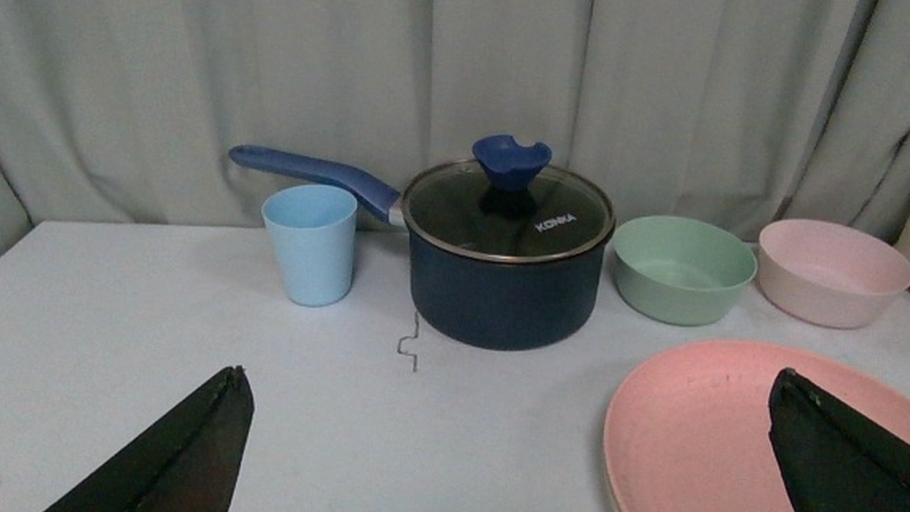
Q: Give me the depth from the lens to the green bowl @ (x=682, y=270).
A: The depth is 60.4 cm.
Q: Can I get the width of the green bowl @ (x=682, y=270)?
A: Close to 11.9 cm.
